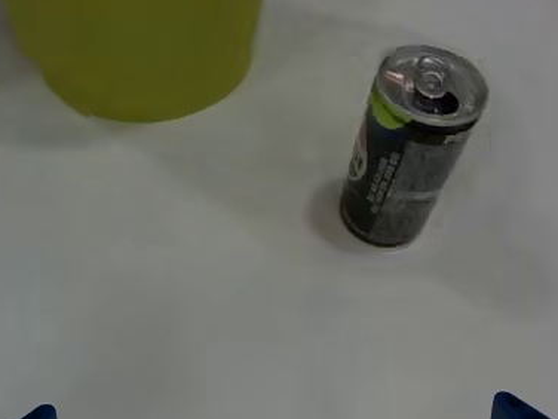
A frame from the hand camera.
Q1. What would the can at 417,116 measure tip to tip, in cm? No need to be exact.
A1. about 11 cm

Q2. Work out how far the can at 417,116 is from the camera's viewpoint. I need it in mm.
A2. about 258 mm

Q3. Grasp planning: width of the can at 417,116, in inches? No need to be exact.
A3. about 2 in

